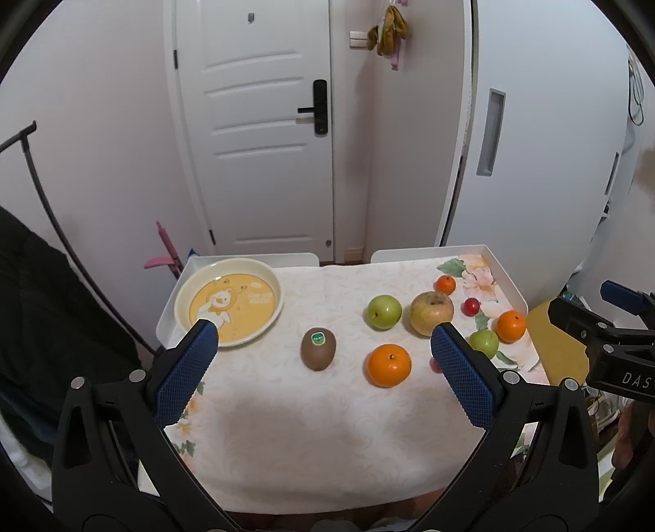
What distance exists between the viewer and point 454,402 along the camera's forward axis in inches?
10.68

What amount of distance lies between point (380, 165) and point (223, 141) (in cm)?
77.6

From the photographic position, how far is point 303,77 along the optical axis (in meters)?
0.946

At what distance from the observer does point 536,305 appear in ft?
2.839

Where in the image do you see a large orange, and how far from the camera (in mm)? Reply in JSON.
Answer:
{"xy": [389, 365], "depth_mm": 289}

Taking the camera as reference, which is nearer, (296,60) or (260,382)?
(260,382)

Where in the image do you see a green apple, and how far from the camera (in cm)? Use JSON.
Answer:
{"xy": [384, 312], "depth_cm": 36.1}

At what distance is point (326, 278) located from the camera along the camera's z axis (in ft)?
1.562

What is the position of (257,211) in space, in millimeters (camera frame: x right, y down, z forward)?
(-387, -223, 1375)

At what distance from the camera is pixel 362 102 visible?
103.2cm

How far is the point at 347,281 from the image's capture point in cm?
46.9

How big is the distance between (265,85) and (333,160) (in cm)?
51.1

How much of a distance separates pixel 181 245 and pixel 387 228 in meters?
1.026

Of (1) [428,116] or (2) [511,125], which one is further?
(1) [428,116]

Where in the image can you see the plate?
(268, 315)

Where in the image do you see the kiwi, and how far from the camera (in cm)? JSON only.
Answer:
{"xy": [318, 349], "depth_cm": 32.4}

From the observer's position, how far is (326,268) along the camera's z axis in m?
0.495

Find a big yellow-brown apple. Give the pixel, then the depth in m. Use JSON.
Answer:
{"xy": [432, 313], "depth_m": 0.334}

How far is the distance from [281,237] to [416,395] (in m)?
1.307

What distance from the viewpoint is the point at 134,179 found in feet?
2.497

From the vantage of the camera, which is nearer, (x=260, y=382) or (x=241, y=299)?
(x=260, y=382)

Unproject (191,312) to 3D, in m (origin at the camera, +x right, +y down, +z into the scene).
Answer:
(-0.241, 0.110, 0.399)
